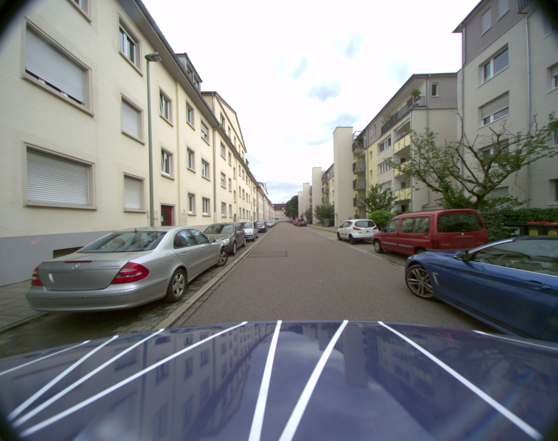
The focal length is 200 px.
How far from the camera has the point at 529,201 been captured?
959cm

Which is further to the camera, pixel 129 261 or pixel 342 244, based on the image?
pixel 342 244

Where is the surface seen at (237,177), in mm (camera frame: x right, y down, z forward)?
(-5808, -6130, 26849)

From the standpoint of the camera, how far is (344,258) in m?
8.20

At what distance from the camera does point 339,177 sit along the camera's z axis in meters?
31.4

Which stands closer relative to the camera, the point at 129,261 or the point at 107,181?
the point at 129,261

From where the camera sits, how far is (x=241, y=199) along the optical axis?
29.0 m

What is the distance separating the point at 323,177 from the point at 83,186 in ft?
173

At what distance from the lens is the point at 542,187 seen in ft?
32.2

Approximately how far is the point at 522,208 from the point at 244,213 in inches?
1128

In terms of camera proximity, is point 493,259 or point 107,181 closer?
point 493,259

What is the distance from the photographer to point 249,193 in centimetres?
3758

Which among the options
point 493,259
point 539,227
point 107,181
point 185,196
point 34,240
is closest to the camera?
point 493,259

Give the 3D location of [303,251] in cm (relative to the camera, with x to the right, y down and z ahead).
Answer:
(123, 146, 1012)

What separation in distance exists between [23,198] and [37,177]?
0.72 metres

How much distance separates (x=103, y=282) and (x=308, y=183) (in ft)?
262

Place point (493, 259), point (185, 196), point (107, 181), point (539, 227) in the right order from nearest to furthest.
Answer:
point (493, 259) < point (107, 181) < point (539, 227) < point (185, 196)

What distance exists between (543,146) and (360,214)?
24004 millimetres

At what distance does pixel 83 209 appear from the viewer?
634cm

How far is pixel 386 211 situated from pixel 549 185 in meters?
11.0

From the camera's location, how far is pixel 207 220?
1628cm

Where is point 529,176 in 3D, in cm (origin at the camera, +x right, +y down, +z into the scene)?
(1310, -241, 1029)

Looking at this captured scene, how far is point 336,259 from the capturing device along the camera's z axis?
812 cm
